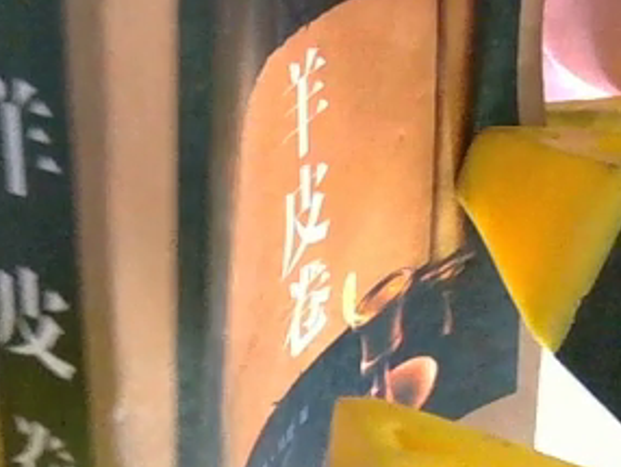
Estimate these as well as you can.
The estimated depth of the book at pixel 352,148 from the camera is 5.3 in.
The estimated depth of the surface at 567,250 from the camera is 5.6 in.
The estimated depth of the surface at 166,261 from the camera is 2.3 in.
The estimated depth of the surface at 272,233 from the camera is 4.9 in.
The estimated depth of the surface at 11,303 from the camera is 2.4 in.
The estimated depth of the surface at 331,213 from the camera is 5.3 in.
